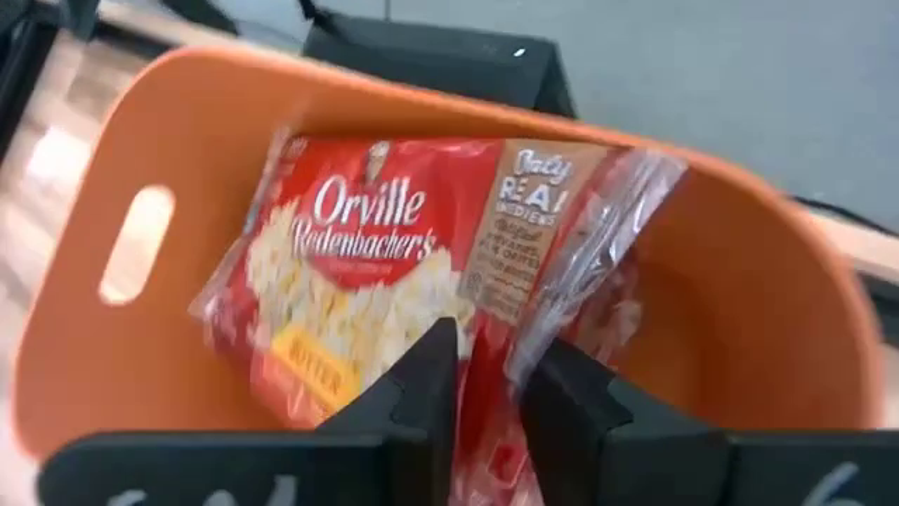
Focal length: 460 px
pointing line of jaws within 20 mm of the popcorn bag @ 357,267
No.
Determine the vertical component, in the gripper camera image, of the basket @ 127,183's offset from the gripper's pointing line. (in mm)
Around 13 mm up, I think.
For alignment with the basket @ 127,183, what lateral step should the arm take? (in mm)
Probably 160 mm to the left.
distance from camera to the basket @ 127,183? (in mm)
211 mm.
